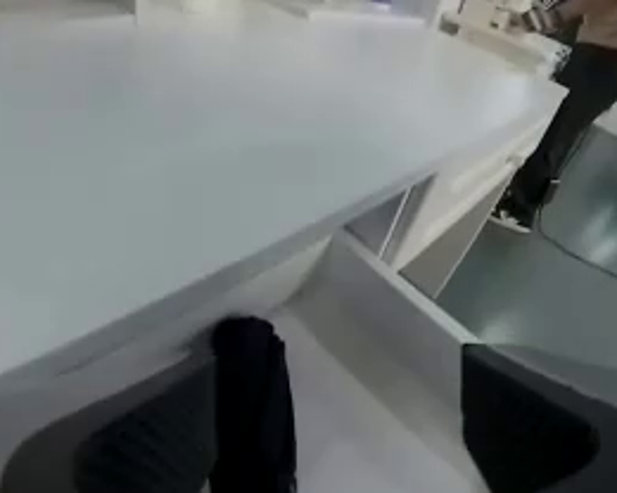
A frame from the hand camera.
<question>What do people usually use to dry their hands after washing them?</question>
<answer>A towel</answer>
<question>Depth estimate for the umbrella at <262, 491>, please. Tell me briefly.</question>
<answer>Roughly 23.8cm from the viewpoint.</answer>
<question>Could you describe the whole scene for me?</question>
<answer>A large white desk surface fills much of the view, with an open drawer below it containing a dark, elongated object. Dark gripper fingers show at the bottom of the frame. In the upper right, someone in dark trousers stands on a grey, shiny floor.</answer>
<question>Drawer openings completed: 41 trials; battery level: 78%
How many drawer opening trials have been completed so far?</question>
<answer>41 trials have been completed.</answer>
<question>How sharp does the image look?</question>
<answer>Rather soft and blurry</answer>
<question>distance between the umbrella at <262, 491> and the spot at pixel <454, 399>? Answer in a sentence.</question>
<answer>It's about 18.4cm.</answer>
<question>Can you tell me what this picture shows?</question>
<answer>A gripper's dark fingers reach toward an open white drawer holding a long black item, beneath a white tabletop.</answer>
<question>How far from the camera would you say the spot at pixel <20, 124> is? Tell me briefly.</question>
<answer>Approximately 18.9cm.</answer>
